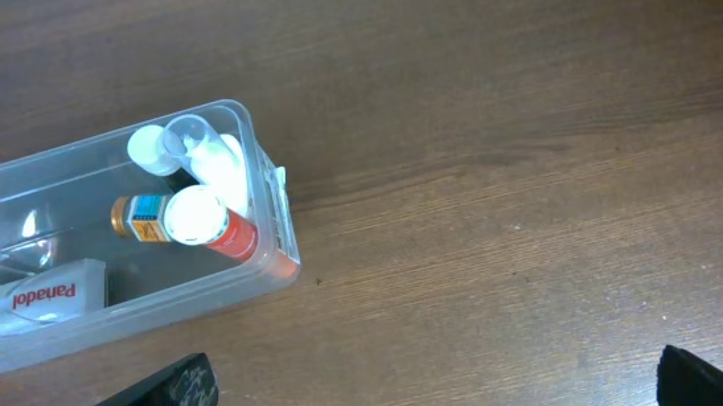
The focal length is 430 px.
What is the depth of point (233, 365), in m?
0.353
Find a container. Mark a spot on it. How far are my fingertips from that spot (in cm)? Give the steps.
Where the fingertips would meet: pixel (418, 378), depth ≈ 9.5 cm
Container: pixel (57, 228), depth ≈ 39.0 cm
Forward = object depth − fingertip depth = 39.0 − 9.5 = 29.5 cm
Right of the fingertips ≈ -33.2 cm
Down from the fingertips ≈ -2.8 cm
Distance = √(forward² + right² + down²) = √(29.5² + (-33.2)² + (-2.8)²) = 44.5 cm
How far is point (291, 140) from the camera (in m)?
0.412
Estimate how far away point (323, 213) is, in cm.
38.7
